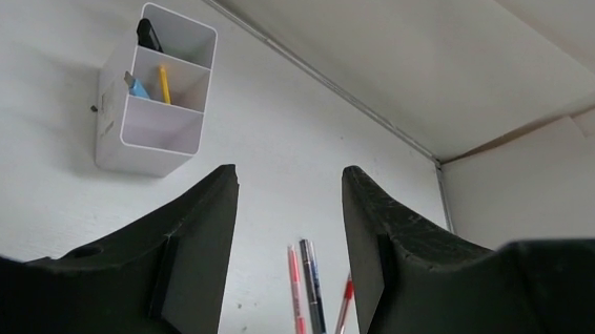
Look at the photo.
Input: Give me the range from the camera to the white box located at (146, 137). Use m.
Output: 0.502
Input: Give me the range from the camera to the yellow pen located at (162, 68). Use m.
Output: 0.471
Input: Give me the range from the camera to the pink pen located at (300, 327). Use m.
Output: 0.558
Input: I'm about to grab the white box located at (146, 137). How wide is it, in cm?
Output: 13.5
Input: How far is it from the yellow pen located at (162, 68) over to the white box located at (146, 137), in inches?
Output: 3.5
